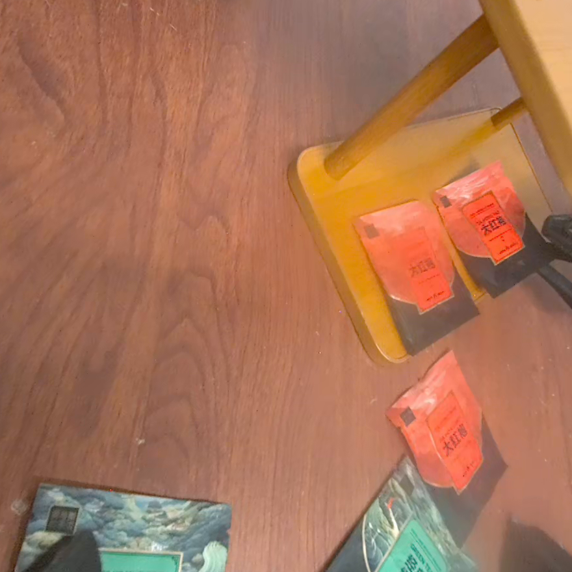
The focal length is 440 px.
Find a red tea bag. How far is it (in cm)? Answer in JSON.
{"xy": [402, 235], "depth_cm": 29.6}
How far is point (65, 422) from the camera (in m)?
0.174
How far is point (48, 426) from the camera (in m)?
0.171
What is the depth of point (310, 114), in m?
0.298
